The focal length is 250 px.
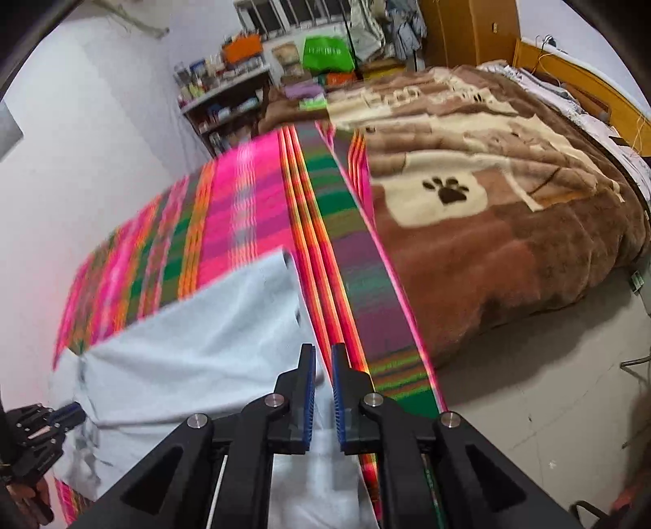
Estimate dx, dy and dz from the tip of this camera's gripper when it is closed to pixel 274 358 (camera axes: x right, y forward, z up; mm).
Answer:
(-34, 36, -14)

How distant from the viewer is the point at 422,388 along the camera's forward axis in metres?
0.142

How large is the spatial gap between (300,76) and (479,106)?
152.3 centimetres

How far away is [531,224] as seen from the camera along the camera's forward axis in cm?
43.5

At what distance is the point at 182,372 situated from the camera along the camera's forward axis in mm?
185

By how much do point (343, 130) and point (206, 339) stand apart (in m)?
0.420

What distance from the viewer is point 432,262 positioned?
44.7 centimetres

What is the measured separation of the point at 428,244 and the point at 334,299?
362 mm

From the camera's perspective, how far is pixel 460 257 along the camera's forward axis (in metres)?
0.439

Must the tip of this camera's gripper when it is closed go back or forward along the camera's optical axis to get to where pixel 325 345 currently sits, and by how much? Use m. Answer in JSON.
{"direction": "forward", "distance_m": 0.043}

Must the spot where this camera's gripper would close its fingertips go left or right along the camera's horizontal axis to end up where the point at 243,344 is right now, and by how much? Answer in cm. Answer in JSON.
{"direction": "left", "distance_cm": 6.2}

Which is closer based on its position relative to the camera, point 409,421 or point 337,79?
point 409,421

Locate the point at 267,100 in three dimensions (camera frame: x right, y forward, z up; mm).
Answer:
(-305, 1067, 998)

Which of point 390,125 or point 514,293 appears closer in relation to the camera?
point 514,293

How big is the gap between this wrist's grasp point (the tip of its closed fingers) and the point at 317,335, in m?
0.049

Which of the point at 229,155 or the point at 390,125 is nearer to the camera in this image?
the point at 229,155

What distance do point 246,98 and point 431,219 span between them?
1862 millimetres

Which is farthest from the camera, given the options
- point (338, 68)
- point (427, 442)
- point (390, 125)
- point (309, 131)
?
point (338, 68)

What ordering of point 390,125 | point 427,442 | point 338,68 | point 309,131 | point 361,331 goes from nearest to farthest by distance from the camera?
point 427,442 → point 361,331 → point 309,131 → point 390,125 → point 338,68

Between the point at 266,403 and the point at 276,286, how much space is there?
125 millimetres

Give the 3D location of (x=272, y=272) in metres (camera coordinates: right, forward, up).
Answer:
(-0.040, 0.195, 0.009)

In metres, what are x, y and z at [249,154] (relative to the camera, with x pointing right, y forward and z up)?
(-0.117, 0.347, 0.206)

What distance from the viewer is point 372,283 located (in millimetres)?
187

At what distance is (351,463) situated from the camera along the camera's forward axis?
113mm

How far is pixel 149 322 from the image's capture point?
0.224 metres

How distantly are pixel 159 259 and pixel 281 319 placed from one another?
22.9cm

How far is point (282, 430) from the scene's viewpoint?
67 mm
